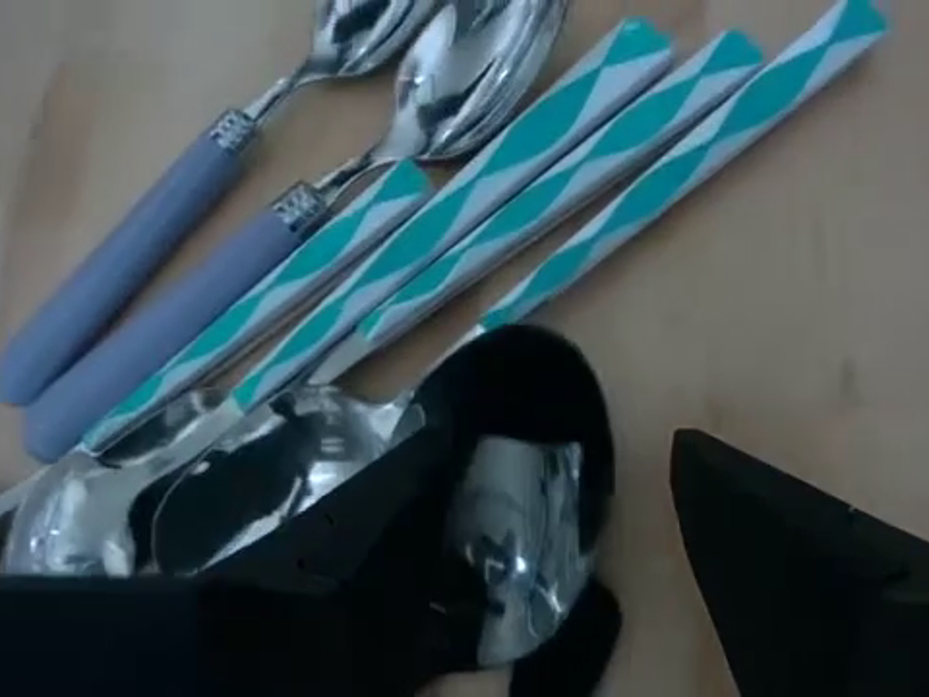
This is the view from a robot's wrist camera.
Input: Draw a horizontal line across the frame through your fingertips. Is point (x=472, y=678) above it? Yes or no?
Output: no
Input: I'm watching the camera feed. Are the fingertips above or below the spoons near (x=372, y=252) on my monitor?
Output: below
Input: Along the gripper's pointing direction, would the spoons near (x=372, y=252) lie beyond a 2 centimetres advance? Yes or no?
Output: yes
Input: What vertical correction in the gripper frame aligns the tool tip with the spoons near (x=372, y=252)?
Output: up: 0.030 metres
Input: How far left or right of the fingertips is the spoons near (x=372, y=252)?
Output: left: 0.040 metres
